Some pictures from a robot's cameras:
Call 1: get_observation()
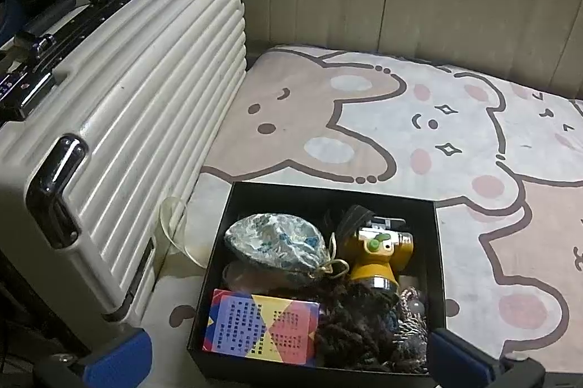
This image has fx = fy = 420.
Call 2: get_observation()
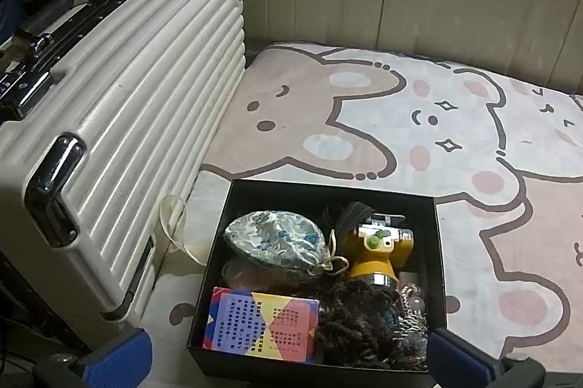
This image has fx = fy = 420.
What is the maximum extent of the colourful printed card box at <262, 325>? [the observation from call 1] 86 mm
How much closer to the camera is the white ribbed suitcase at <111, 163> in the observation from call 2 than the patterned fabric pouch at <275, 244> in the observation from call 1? 47 mm
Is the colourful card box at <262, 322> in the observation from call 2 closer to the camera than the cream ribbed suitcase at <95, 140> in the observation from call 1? no
